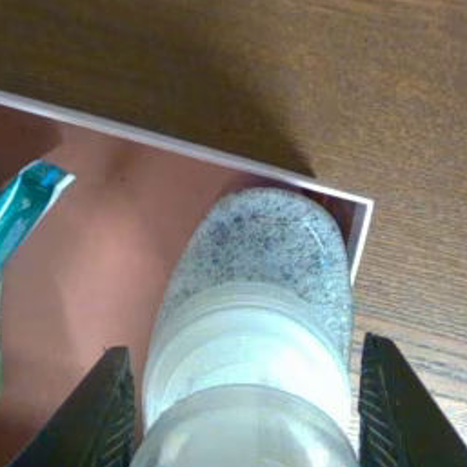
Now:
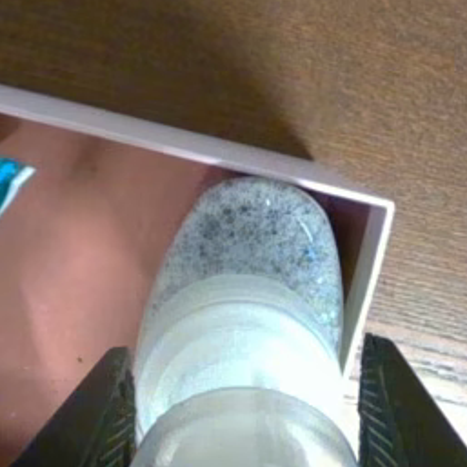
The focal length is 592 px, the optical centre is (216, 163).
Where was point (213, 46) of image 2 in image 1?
[228, 72]
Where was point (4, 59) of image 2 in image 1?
[49, 82]
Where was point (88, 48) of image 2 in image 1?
[120, 73]
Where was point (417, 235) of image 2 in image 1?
[408, 240]
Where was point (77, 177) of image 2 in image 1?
[109, 185]
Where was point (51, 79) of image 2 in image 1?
[89, 99]
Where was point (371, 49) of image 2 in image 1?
[365, 76]
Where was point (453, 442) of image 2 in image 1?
on the gripper
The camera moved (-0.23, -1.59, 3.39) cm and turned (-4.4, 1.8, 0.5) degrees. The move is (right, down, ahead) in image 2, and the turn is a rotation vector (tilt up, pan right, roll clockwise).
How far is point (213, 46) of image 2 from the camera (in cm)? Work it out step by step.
Same point in image 1: (228, 72)
Lens distortion: small
Without the rotation = (228, 72) rotated by (4.4, -1.8, -0.5) degrees = (208, 25)
Disparity in y = 25 - 46 = -21 px
Pixels from centre = 25 - 163 = -138 px
Depth = (focal length * move down - pixels from centre * move ahead) / disparity = (592 * (-1.59) - (-138) * 3.39) / (-21) = (-941.28 - (-467.82)) / (-21) = -473.46 / (-21) = 22.5 cm
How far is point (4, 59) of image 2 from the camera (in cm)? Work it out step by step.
Same point in image 1: (49, 82)
Lens distortion: small
Without the rotation = (49, 82) rotated by (4.4, -1.8, -0.5) degrees = (25, 36)
Disparity in y = 36 - 59 = -23 px
Pixels from centre = 36 - 163 = -127 px
Depth = (focal length * move down - pixels from centre * move ahead) / disparity = (592 * (-1.59) - (-127) * 3.39) / (-23) = (-941.28 - (-430.53)) / (-23) = -510.75 / (-23) = 22.2 cm
